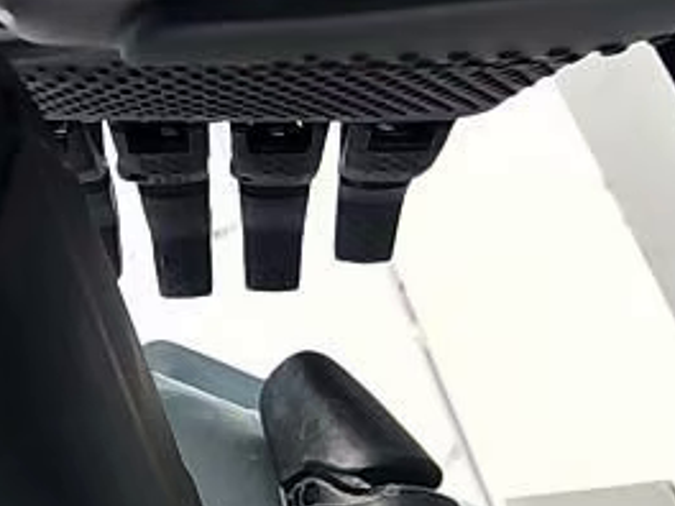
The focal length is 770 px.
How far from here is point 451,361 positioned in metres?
0.55

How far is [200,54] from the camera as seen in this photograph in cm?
5.9

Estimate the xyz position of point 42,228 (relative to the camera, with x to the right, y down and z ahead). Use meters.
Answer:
(-0.023, -0.002, 0.057)

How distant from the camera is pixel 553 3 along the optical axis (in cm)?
5.9

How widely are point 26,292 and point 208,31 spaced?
0.02 meters

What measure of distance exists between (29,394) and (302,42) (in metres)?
0.03

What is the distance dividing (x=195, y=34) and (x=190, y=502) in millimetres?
49

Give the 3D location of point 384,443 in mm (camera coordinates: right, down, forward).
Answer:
(7, 28, 118)

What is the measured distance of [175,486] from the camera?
7.5cm

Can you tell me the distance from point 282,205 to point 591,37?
10.5cm

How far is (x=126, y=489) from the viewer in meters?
0.07

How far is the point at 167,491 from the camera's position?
0.238ft

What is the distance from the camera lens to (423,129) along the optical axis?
12.8 cm

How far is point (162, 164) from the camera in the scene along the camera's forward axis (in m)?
0.14

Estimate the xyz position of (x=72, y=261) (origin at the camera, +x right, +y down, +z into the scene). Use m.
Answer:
(-0.021, 0.001, 0.060)

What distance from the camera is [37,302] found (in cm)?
5.5
